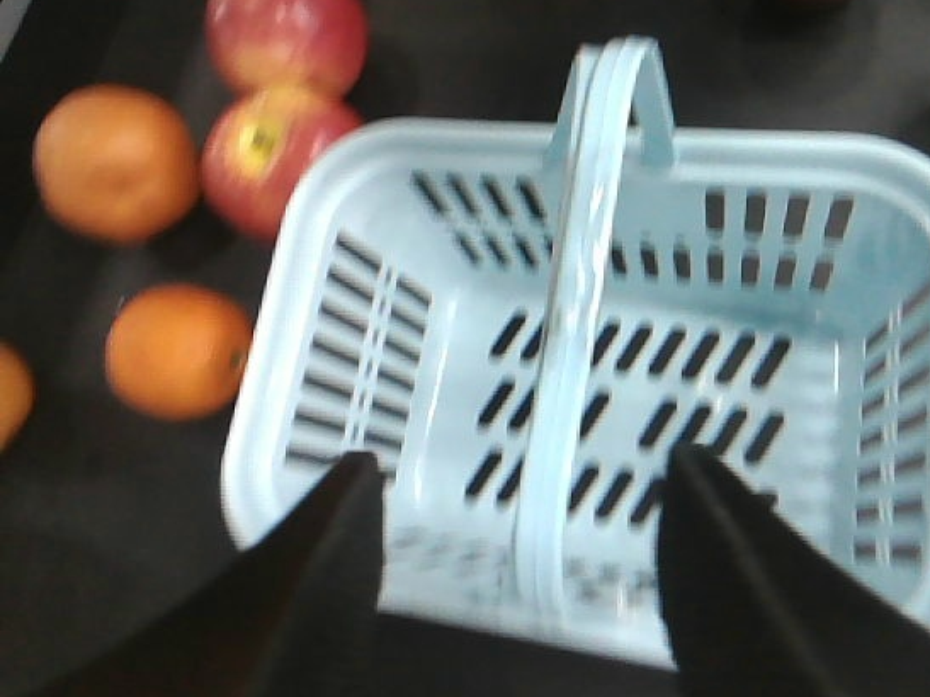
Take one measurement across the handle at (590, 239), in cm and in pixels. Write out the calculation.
Actual size: about 15.0 cm
Endpoints: (513, 553), (640, 38)
Size in the image = sqrt((640 - 513)^2 + (553 - 38)^2) = 530 px
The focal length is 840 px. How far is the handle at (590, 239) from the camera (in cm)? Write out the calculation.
Distance = focal length * actual size / size in the image = 840 * 15.0 / 530 = 23.8 cm
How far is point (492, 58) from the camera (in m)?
0.555
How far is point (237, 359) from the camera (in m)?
0.490
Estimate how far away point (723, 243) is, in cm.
40.5
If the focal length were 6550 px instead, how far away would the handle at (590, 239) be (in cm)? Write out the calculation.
Distance = focal length * actual size / size in the image = 6550 * 15.0 / 530 = 185.4 cm
